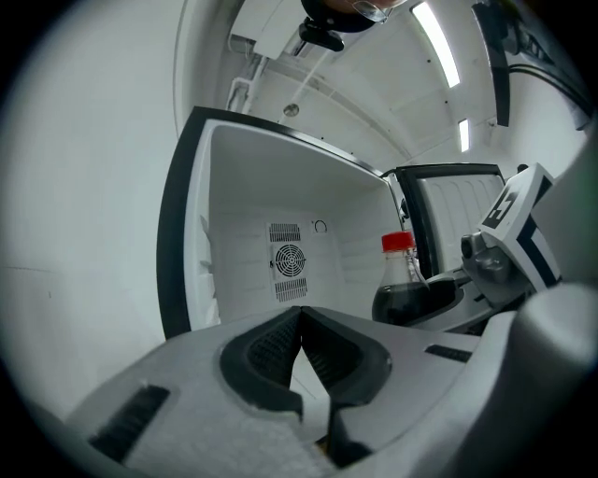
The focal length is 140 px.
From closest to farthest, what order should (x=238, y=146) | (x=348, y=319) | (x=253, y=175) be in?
(x=348, y=319) < (x=238, y=146) < (x=253, y=175)

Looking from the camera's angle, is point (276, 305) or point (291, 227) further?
point (291, 227)

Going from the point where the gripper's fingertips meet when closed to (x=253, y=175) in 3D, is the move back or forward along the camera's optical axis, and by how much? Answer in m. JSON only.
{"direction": "forward", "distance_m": 0.109}

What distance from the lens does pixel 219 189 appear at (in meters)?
0.230

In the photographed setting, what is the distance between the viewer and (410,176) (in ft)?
0.837

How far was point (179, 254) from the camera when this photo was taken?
0.268ft

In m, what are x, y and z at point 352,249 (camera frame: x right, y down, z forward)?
(0.154, 0.033, 0.392)

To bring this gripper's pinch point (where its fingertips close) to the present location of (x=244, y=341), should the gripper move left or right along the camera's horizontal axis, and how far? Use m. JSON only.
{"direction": "left", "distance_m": 0.034}

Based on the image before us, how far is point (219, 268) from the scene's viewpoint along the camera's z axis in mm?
268

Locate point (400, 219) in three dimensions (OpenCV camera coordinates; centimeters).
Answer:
(23.2, -4.3, 28.4)

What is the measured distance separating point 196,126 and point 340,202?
1.166 feet

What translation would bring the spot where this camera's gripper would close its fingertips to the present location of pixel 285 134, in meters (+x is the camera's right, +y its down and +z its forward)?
(-0.026, -0.187, 0.048)

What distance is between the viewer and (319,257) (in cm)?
40.6

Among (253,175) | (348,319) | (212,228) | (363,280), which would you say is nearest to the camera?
(348,319)

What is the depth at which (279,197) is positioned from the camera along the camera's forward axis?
1.016 ft

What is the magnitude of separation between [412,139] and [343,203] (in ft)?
12.252

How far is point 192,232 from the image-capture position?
9.1 cm

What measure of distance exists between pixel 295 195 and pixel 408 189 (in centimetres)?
25.7

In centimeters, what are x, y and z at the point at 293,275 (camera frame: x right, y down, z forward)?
(-1.4, 9.6, 35.1)

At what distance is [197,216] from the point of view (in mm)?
101

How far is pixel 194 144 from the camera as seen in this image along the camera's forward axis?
99 millimetres

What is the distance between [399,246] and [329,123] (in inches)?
113.90

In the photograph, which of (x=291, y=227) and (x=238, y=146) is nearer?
(x=238, y=146)

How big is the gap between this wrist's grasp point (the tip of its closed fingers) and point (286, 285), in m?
0.240

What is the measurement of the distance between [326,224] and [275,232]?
0.177m

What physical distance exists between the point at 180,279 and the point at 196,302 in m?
0.020

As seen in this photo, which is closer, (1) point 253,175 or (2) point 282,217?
(1) point 253,175
